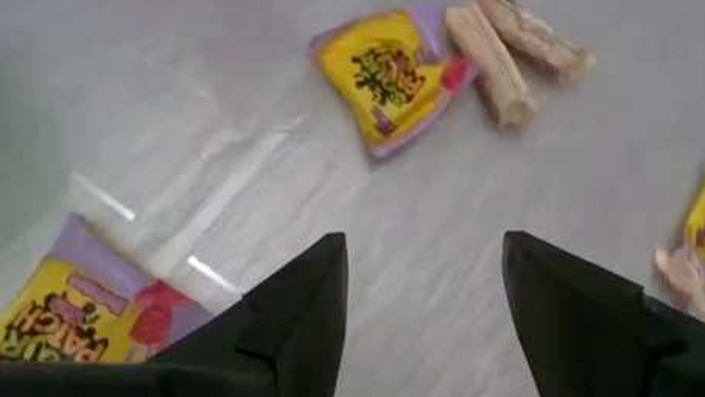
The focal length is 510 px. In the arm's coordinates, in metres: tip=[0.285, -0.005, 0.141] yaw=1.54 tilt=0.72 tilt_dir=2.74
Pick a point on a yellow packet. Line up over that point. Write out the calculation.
Yellow packet: pixel (388, 72)
Where the gripper would land: (308, 302)
Error right in the picture ~ 0.034 m
Error up in the picture ~ 0.118 m
Picture right, in the arm's axes = (cos(yaw), sin(yaw)) = (cos(1.54), sin(1.54)) = (0.031, 1.000)
Picture up, in the arm's axes = (-sin(yaw), cos(yaw)) = (-1.000, 0.031)
Move = error right * picture right + error up * picture up = 0.034 * (0.031, 1.000) + 0.118 * (-1.000, 0.031) = (-0.117, 0.038) m
New position = tip + move = (0.285, -0.005) + (-0.117, 0.038) = (0.168, 0.033) m
Distance to move = sqrt((-0.117)**2 + 0.038**2) = 0.123 m
Lined up to begin with (within 0.02 m)? 0.123 >= 0.02, so no
